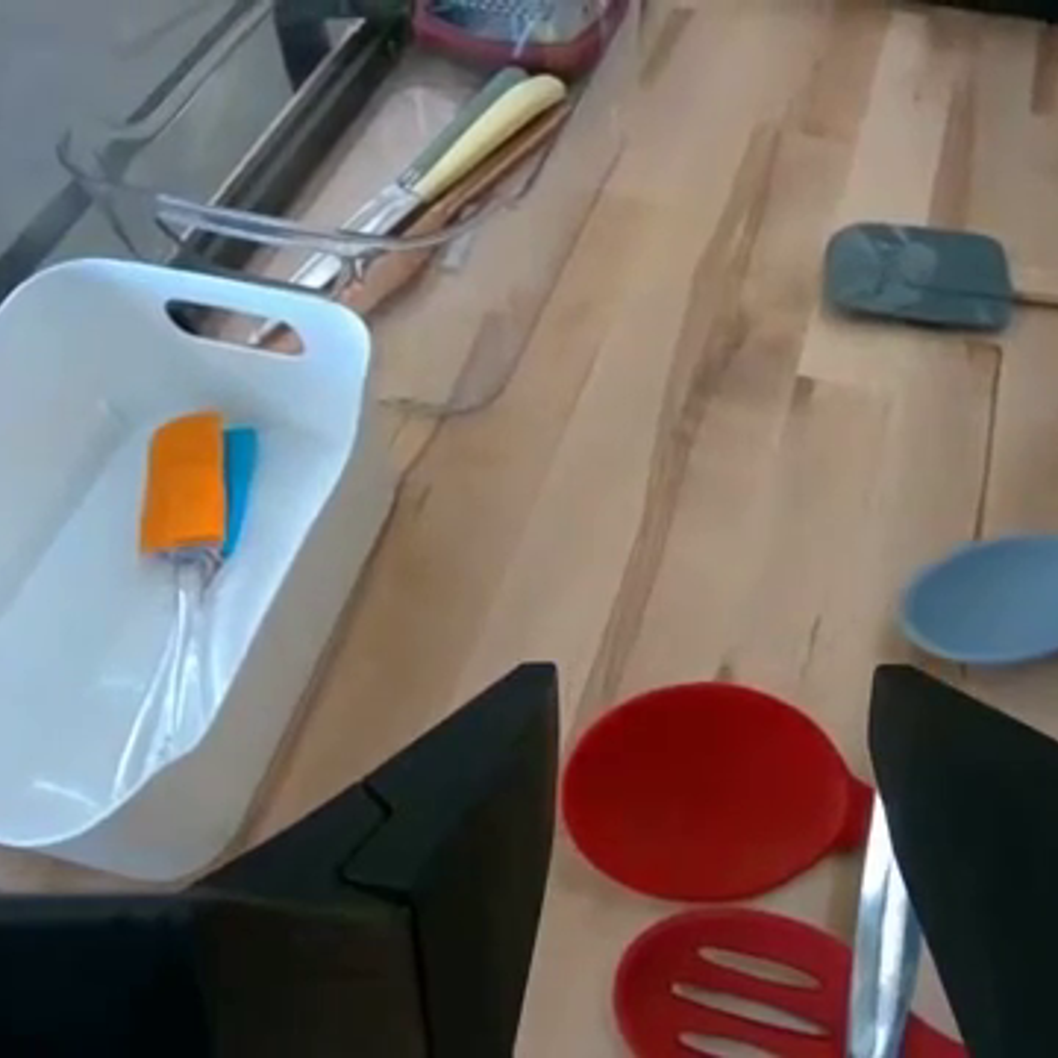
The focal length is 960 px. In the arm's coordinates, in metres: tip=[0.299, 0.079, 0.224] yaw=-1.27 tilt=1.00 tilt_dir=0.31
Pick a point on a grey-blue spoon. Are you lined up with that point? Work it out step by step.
Grey-blue spoon: at (1024, 592)
Where the gripper would land if lowered straight down: (673, 1045)
Gap right in the image ≈ 0.132 m
Gap up in the image ≈ 0.144 m
Image right, in the arm's axes = (cos(yaw), sin(yaw)) = (cos(-1.27), sin(-1.27)) = (0.296, -0.955)
Image up, in the arm's axes = (-sin(yaw), cos(yaw)) = (0.955, 0.296)
Move = gap right * image right + gap up * image up = 0.132 * (0.296, -0.955) + 0.144 * (0.955, 0.296) = (0.177, -0.083) m
Goal = tip + move = (0.299, 0.079) + (0.177, -0.083) = (0.476, -0.004) m
Length of the move = sqrt(0.177^2 + (-0.083)^2) = 0.195 m
Lined up (within 0.02 m)? 0.195 >= 0.02, so no
